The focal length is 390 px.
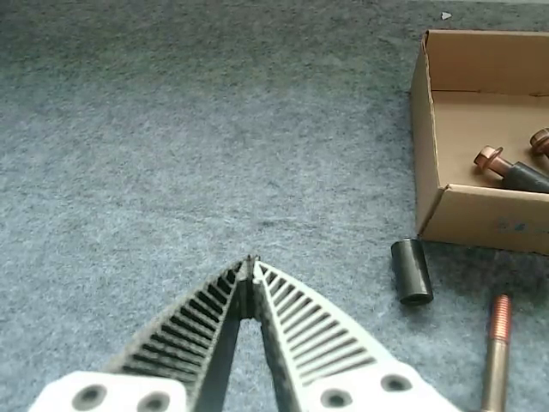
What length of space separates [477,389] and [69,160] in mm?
312

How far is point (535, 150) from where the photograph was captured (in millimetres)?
265

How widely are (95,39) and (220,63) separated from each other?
0.488 feet

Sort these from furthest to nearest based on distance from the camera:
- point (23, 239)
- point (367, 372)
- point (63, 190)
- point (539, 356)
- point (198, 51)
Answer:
point (198, 51), point (63, 190), point (23, 239), point (539, 356), point (367, 372)

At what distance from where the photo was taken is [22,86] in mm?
370

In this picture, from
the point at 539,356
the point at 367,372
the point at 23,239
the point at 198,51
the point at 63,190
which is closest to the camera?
the point at 367,372

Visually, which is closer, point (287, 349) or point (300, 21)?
point (287, 349)

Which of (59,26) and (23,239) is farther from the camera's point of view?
(59,26)

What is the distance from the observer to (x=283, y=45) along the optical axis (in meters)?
0.38

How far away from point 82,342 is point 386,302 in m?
0.17

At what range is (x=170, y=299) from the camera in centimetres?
23.1

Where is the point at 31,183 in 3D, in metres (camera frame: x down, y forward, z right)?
(-0.017, 0.295, -0.185)

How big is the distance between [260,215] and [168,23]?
0.27 metres

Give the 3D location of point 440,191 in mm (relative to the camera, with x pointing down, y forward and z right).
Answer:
(-7, 202, 86)

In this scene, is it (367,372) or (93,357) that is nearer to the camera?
(367,372)

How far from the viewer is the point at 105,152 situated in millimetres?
308

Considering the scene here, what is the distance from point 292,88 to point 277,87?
13 mm

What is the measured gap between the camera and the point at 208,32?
1.311 ft

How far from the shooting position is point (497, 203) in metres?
0.20

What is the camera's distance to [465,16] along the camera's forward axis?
0.38 metres

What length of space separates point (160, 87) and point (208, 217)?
0.15 m

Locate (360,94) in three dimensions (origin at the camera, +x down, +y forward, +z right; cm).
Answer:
(-9.3, 32.5, 7.2)

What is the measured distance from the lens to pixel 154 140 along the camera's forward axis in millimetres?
312
